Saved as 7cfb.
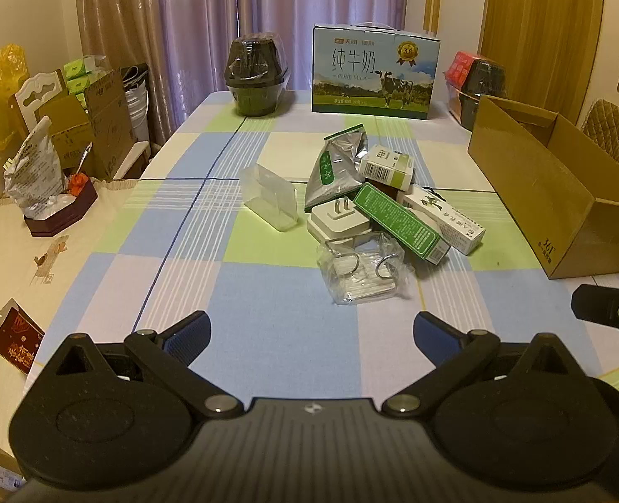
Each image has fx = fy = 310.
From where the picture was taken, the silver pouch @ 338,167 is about 42.0 centimetres away.
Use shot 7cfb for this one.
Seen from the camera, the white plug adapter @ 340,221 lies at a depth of 35.8 centimetres.
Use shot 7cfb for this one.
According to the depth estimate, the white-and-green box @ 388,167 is 39.4 centimetres from the camera.
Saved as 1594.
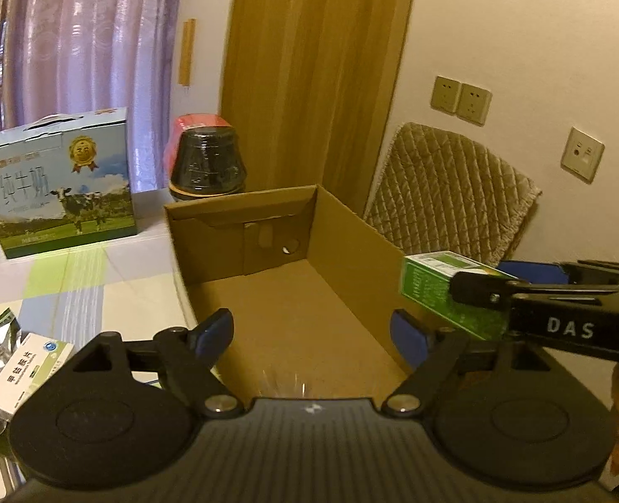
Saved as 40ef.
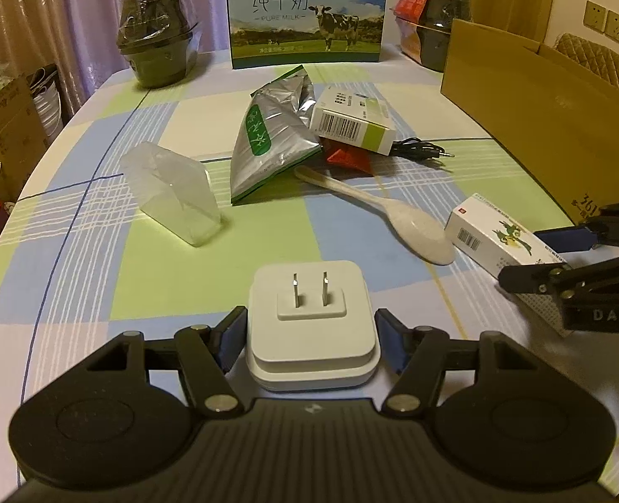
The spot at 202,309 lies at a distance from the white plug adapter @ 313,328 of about 8.3 centimetres.
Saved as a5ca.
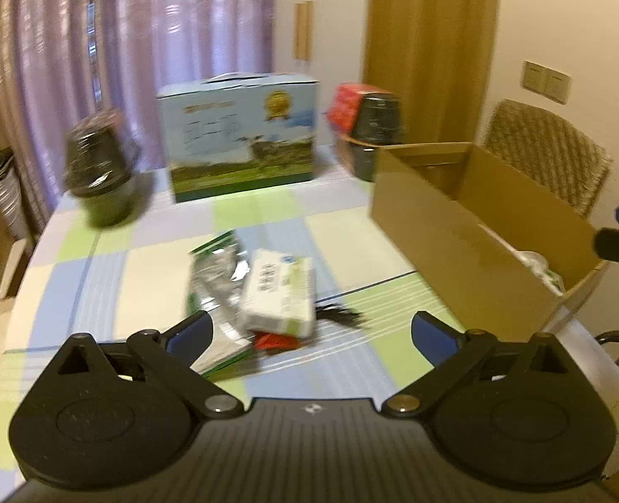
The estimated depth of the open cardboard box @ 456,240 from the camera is 33.1 centimetres.
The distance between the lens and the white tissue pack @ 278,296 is 32.7 centimetres.
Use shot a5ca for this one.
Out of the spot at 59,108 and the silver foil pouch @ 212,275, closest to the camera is the silver foil pouch @ 212,275.
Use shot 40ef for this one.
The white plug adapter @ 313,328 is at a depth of 13.6 centimetres.
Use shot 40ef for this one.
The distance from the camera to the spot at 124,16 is 31.6 centimetres.
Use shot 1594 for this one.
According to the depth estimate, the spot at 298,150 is 77.0 centimetres from the camera.
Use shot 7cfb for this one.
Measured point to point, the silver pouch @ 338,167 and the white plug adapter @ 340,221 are 10.3 centimetres apart.
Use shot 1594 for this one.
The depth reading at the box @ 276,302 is 42.0 centimetres.
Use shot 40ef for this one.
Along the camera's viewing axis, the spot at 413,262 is 20.9 centimetres out.
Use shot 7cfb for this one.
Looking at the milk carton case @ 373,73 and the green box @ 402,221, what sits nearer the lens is the green box.
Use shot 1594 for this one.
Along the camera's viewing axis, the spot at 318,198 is 43.7 centimetres out.
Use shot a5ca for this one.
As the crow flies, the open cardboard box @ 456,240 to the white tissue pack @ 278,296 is 21.0 centimetres.
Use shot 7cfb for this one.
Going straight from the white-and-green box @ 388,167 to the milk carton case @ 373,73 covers 33.8 centimetres.
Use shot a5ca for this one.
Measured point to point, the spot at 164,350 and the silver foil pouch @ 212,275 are 27.5 centimetres apart.
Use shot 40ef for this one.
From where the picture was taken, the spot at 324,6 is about 40.5 centimetres away.
